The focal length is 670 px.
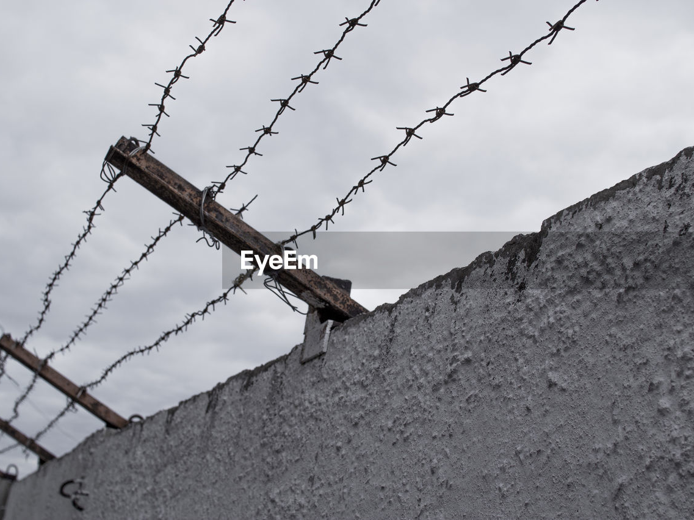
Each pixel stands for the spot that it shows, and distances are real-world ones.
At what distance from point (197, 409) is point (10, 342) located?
2278 millimetres

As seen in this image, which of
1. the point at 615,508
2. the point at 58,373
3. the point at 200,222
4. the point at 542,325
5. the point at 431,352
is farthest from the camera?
the point at 58,373

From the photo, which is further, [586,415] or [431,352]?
[431,352]

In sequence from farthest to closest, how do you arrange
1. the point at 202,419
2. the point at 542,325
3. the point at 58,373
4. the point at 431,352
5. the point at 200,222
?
the point at 58,373, the point at 202,419, the point at 200,222, the point at 431,352, the point at 542,325

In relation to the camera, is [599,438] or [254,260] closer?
[599,438]

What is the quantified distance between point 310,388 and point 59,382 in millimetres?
2801

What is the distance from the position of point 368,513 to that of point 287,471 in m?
0.48

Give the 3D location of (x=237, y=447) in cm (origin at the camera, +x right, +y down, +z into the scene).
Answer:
(-41, 70, 248)

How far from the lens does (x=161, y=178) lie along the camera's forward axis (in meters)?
2.16

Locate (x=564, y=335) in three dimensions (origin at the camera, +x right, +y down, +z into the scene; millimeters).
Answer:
(427, 149, 1318)

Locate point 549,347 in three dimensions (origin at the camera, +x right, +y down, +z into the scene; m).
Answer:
(0.40, 0.18, 1.34)

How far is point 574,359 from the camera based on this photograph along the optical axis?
1.29 m

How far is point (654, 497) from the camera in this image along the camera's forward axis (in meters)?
1.08

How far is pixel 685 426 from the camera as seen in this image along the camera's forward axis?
1.07 m

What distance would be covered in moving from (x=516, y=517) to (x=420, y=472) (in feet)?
1.04

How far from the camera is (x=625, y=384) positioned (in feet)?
3.87

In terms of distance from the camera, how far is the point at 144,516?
3052mm

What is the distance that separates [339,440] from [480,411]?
0.57 m

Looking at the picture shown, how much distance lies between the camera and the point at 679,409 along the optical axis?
1.09 m

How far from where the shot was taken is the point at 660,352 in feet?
3.75

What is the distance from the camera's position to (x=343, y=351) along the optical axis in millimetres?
2080

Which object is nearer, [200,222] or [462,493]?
[462,493]

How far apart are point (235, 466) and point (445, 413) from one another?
1156 millimetres
